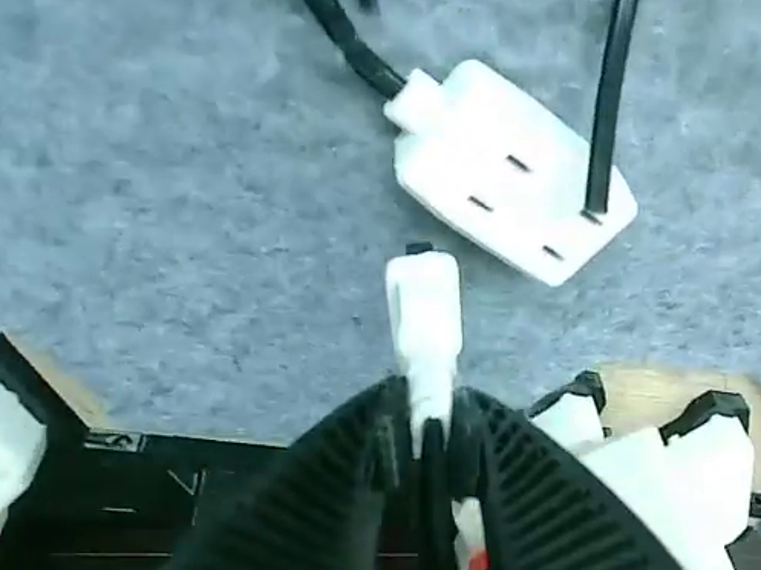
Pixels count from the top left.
If this photo were flipped top to bottom, which half would the outlet socket appear in, left or right?
right
After a quarter turn to the left, which edge would the outlet socket be closer to, the top or bottom?
top
